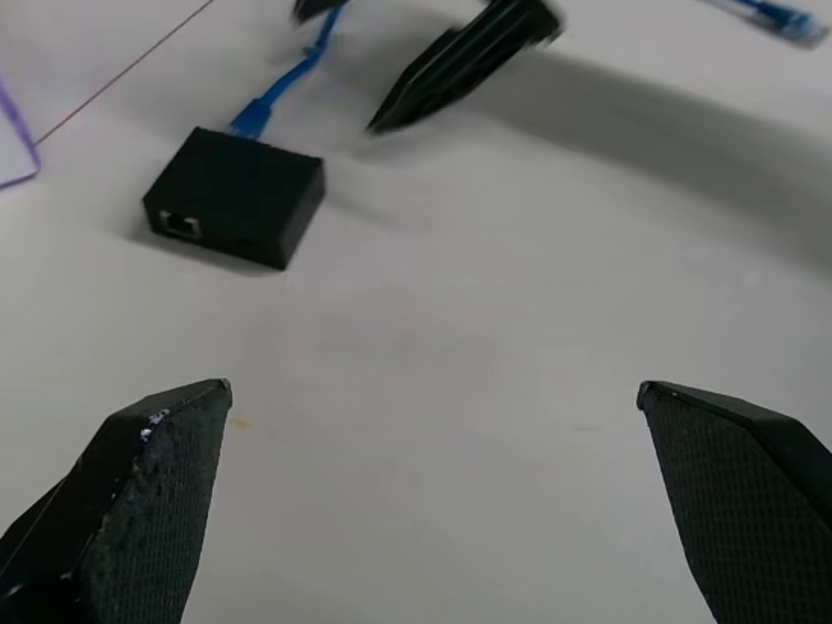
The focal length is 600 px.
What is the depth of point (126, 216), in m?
0.23
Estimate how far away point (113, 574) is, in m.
0.06
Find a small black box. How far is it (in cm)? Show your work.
Location: (240, 198)
Edges: (162, 174), (312, 218)
Size in pixels = √((312 − 162)² + (218 − 174)²) = 156 px
Real size ≈ 5.8 cm
Distance = focal length × real size / size in pixels = 600 × 5.8 / 156 = 22.3 cm
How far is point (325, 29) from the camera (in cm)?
30.1
